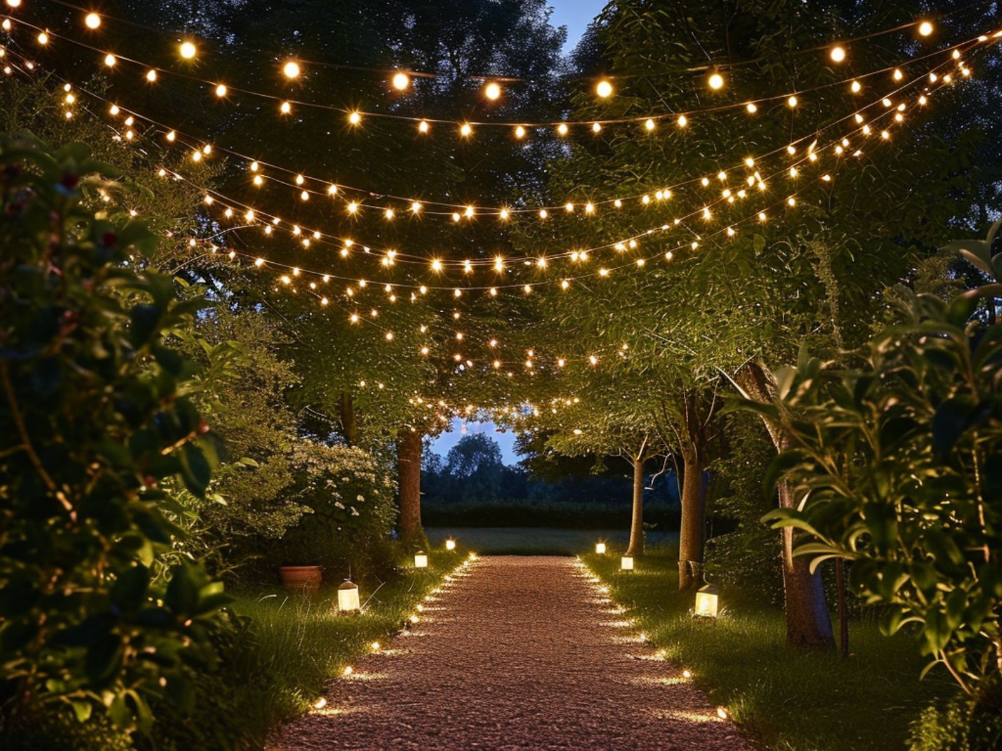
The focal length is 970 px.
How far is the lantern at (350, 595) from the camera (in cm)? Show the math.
Opposite edges: (348, 578), (348, 612)
Real size ~ 34.3 cm
Size in pixels = 612 - 578 = 34 px
Distance from the camera = focal length * real size / size in pixels = 970 * 34.3 / 34 = 978.6 cm
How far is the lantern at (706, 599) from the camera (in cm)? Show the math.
Opposite edges: (706, 584), (706, 617)
Real size ~ 33.2 cm
Size in pixels = 617 - 584 = 33 px
Distance from the camera = focal length * real size / size in pixels = 970 * 33.2 / 33 = 975.9 cm
